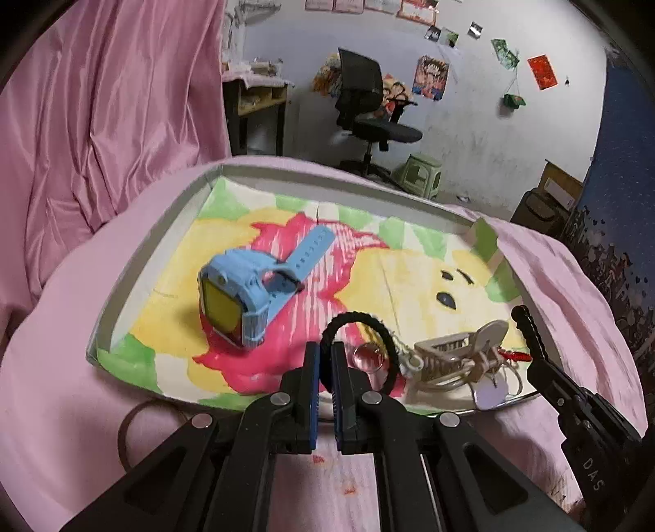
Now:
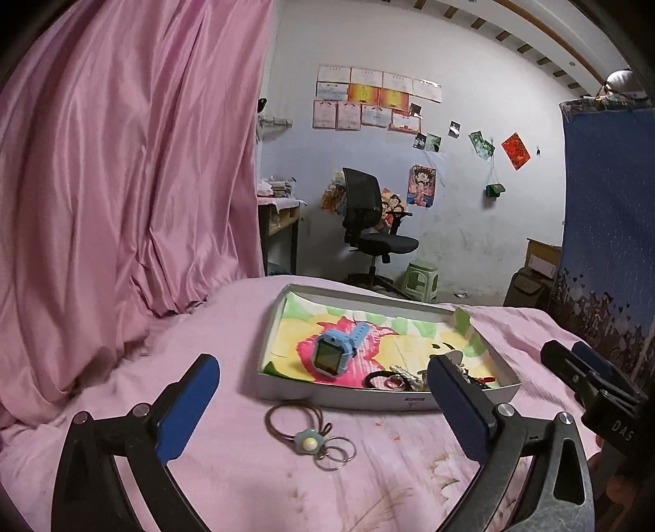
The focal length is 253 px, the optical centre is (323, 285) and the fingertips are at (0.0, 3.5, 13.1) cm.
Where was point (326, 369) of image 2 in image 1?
[226, 334]
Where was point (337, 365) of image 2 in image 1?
[239, 331]
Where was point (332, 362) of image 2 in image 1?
[231, 324]
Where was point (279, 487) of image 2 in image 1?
out of view
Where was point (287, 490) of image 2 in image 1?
out of view
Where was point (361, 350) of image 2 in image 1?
[316, 279]
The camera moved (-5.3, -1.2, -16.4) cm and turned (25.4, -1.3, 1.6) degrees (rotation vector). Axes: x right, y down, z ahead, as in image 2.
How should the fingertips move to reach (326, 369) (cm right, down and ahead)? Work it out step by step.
Same point in image 1: (226, 334)
Lens distortion: small
Without the rotation = (226, 334) rotated by (-25.4, 1.3, -1.6) degrees = (216, 474)
Parallax in x = 216 − 326 = -110 px
Pixels from centre = 216 − 323 = -107 px
Depth = (focal length × move right − pixels from centre × move ahead) ÷ parallax = (253 × (-5.3) − (-107) × (-16.4)) ÷ (-110) = (-1340.9 − 1754.8) ÷ (-110) = -3095.7 ÷ (-110) = 28.1 cm
Right of the camera ≈ 0.3 cm
Down from the camera ≈ 9.8 cm
From the fingertips = (right, down, depth) − fingertips = (0.3, 9.8, 28.1) − (0.0, 3.5, 13.1) = (0.3, 6.3, 15.0) cm
Would the fingertips close on that exact spot? no
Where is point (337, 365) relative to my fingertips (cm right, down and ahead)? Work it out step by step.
Same point in image 1: (239, 331)
Lens distortion: small
Without the rotation = (239, 331) rotated by (-25.4, 1.3, -1.6) degrees = (232, 469)
Parallax in x = 232 − 337 = -105 px
Pixels from centre = 232 − 323 = -91 px
Depth = (focal length × move right − pixels from centre × move ahead) ÷ parallax = (253 × (-5.3) − (-91) × (-16.4)) ÷ (-105) = (-1340.9 − 1492.4) ÷ (-105) = -2833.3 ÷ (-105) = 27.0 cm
Right of the camera ≈ 1.5 cm
Down from the camera ≈ 8.9 cm
From the fingertips = (right, down, depth) − fingertips = (1.5, 8.9, 27.0) − (0.0, 3.5, 13.1) = (1.5, 5.4, 13.9) cm
Would the fingertips close on that exact spot? no
